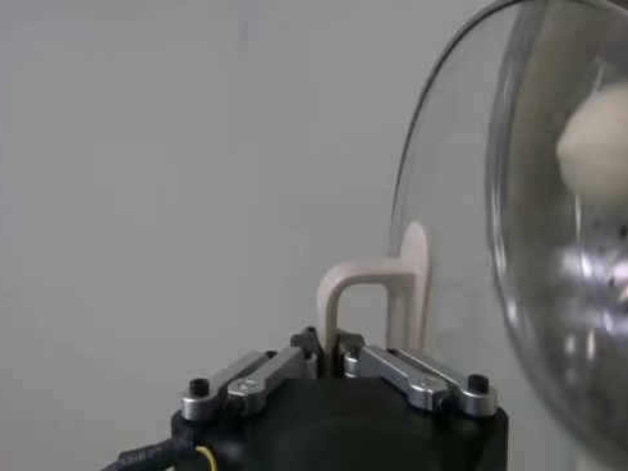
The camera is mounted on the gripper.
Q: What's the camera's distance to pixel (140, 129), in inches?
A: That's 21.5 inches.
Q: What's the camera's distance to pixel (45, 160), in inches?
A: That's 22.2 inches.
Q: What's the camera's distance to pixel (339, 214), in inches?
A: That's 21.4 inches.
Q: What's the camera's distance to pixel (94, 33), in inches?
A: That's 20.9 inches.
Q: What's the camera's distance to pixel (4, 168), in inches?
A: That's 22.5 inches.
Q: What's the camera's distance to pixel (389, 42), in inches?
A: That's 19.9 inches.
